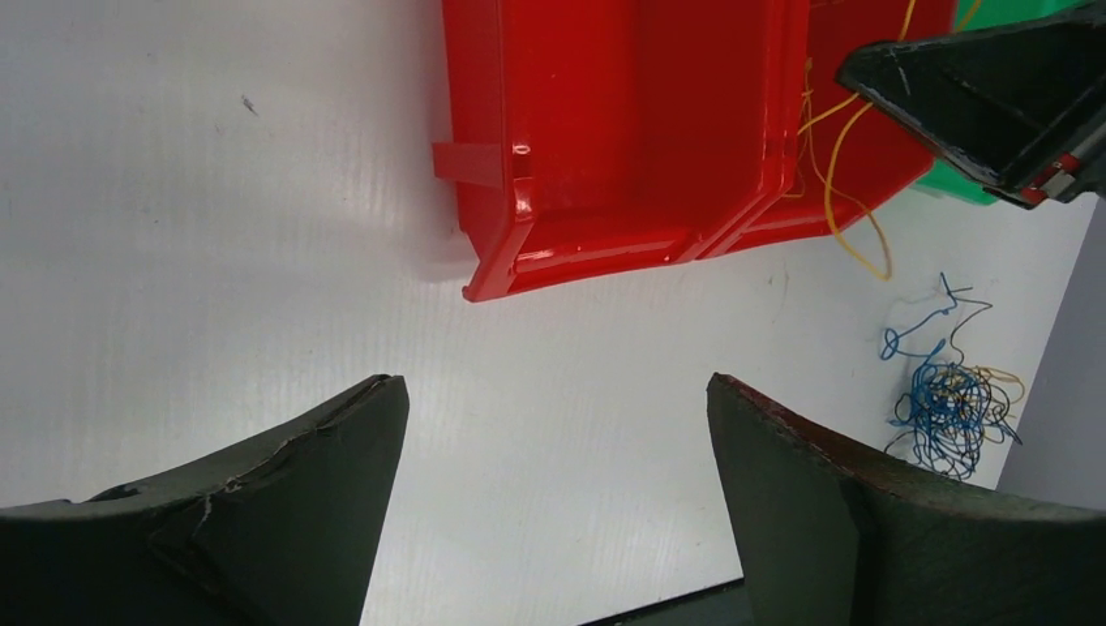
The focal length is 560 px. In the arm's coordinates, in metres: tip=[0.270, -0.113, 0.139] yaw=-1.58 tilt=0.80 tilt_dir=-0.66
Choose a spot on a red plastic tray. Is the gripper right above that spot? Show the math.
Red plastic tray: pixel (624, 98)
Spot straight below the gripper: (409, 303)
Error right in the image ≈ 0.108 m
Error up in the image ≈ 0.091 m
Image right, in the arm's axes = (cos(yaw), sin(yaw)) = (cos(-1.58), sin(-1.58)) = (-0.009, -1.000)
Image up, in the arm's axes = (-sin(yaw), cos(yaw)) = (1.000, -0.009)
Move = error right × image right + error up × image up = 0.108 × (-0.009, -1.000) + 0.091 × (1.000, -0.009) = (0.090, -0.109) m
New position = tip + move = (0.270, -0.113) + (0.090, -0.109) = (0.360, -0.222) m
Length of the move = √(0.090² + (-0.109)²) = 0.141 m
Lined up (within 0.02 m)? 0.141 ≥ 0.02, so no
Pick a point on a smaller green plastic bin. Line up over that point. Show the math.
Smaller green plastic bin: pixel (942, 183)
Spot straight below the gripper: (409, 303)
Error right in the image ≈ 0.352 m
Error up in the image ≈ 0.051 m
Image right, in the arm's axes = (cos(yaw), sin(yaw)) = (cos(-1.58), sin(-1.58)) = (-0.009, -1.000)
Image up, in the arm's axes = (-sin(yaw), cos(yaw)) = (1.000, -0.009)
Move = error right × image right + error up × image up = 0.352 × (-0.009, -1.000) + 0.051 × (1.000, -0.009) = (0.048, -0.352) m
New position = tip + move = (0.270, -0.113) + (0.048, -0.352) = (0.318, -0.465) m
Length of the move = √(0.048² + (-0.352)²) = 0.355 m
Lined up before the move (within 0.02 m)? 0.355 ≥ 0.02, so no
